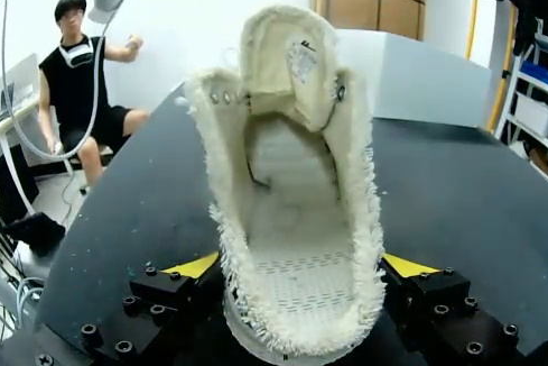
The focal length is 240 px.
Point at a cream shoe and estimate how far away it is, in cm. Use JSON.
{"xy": [296, 244], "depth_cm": 13.3}
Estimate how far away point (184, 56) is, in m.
1.278
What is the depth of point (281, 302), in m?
0.101
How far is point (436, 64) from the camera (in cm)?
33.2
